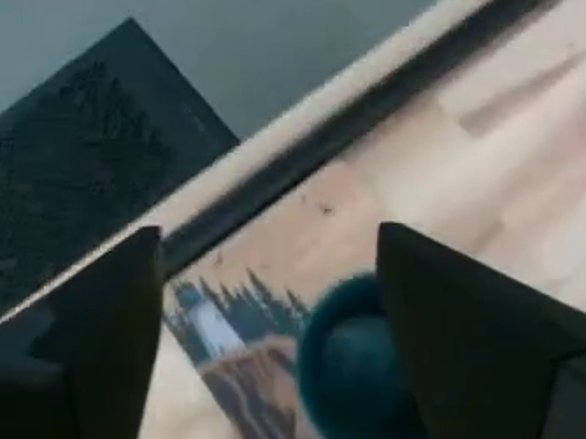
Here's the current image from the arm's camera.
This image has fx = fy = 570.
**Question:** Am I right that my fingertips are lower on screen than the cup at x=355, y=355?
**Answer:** No.

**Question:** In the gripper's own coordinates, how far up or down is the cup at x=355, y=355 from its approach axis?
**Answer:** 4.2 inches down in the wrist view.

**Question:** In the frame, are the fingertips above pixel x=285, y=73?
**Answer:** No.

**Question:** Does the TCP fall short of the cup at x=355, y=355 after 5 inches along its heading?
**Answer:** No.

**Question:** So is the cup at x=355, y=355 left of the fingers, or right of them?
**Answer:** Should be right.

